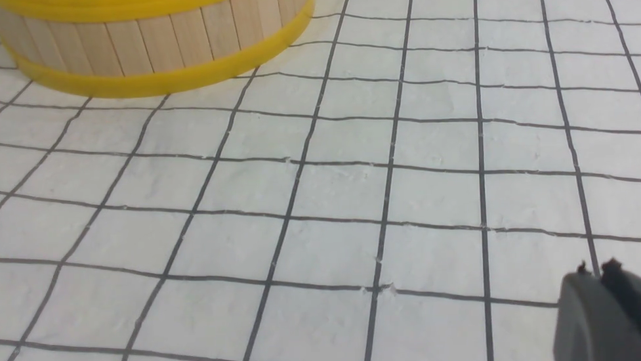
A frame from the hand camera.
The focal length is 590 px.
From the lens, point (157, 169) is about 33.3cm away.
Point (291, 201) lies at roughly 30.5cm from the camera.
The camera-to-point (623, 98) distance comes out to 34.2cm.
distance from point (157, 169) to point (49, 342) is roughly 10.7cm
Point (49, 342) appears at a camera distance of 25.9cm.
